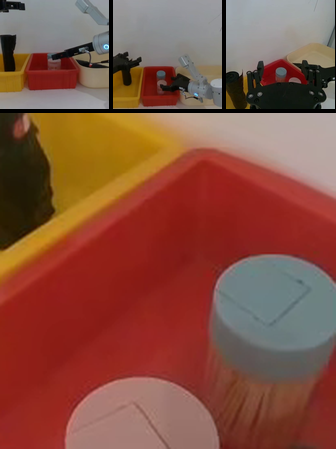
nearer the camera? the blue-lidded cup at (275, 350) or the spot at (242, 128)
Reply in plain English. The nearer one is the blue-lidded cup at (275, 350).
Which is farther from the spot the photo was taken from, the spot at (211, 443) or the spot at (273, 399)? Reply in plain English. It's the spot at (273, 399).
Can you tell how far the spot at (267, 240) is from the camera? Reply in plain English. It's roughly 13.4 in from the lens.
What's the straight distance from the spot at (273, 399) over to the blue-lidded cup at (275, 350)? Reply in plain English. Around 1.2 in, point to point.
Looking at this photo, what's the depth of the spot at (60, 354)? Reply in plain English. Around 12.3 in.
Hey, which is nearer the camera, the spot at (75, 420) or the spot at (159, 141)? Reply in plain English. Should be the spot at (75, 420).
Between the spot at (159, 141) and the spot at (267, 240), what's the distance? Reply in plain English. I'd say 3.2 in.
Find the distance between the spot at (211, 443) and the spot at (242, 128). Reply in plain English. They're about 8.0 in apart.
